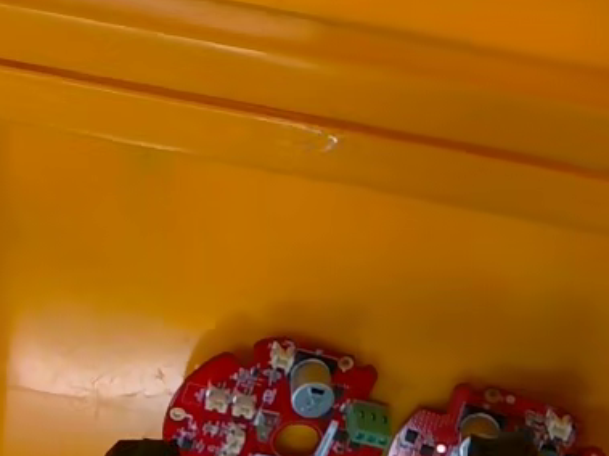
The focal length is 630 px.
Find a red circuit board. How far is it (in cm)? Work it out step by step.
Pixel: (227, 426)
Edge pixels: (163, 435), (345, 424)
Apparent span = sqrt((345 - 163)^2 + (435 - 424)^2) = 182 px
Physical span: about 7.4 cm
Depth = focal length * physical span / apparent span = 630 * 7.4 / 182 = 25.6 cm
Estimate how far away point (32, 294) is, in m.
0.254
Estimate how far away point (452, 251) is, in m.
0.240
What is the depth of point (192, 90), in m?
0.163
